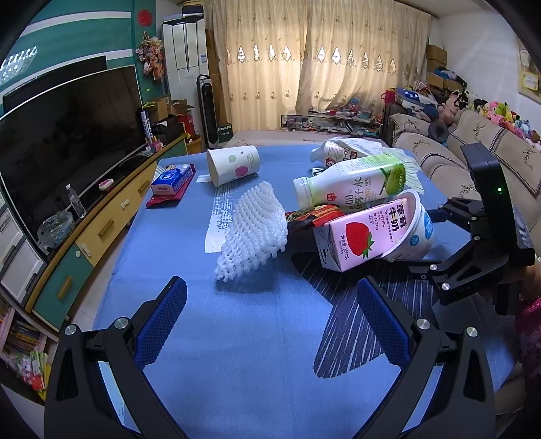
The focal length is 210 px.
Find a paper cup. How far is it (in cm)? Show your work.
Location: (228, 163)
Opposite edges: (231, 147), (237, 179)
Size in the image = √((237 - 231)² + (179 - 147)²) = 33 px
Physical size ≈ 5.6 cm
Distance from the camera = focal length × physical size / size in the image = 210 × 5.6 / 33 = 35.6 cm
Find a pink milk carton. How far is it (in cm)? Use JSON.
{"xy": [350, 239], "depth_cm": 18.9}
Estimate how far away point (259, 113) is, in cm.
254.5
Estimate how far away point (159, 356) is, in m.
0.152
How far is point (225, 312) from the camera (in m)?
0.190
